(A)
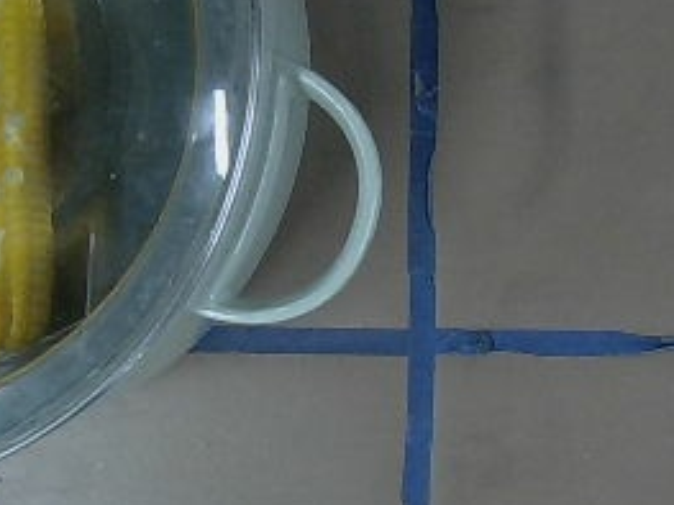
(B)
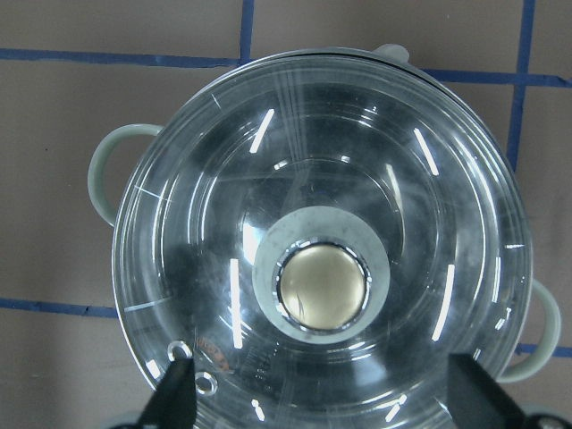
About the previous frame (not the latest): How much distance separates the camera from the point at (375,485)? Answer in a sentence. The point at (375,485) is at a depth of 17.7 inches.
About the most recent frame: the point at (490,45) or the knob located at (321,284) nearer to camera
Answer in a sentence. From the camera's viewpoint, the closer of the point at (490,45) and the knob located at (321,284) is the knob located at (321,284).
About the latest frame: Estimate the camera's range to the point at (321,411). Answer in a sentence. The range from the camera to the point at (321,411) is 10.1 inches.
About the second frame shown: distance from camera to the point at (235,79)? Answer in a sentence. The camera is separated from the point at (235,79) by 9.2 inches.
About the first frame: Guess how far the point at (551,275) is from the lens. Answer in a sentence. In camera coordinates, the point at (551,275) has a depth of 17.4 inches.
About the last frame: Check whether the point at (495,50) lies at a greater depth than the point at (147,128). yes
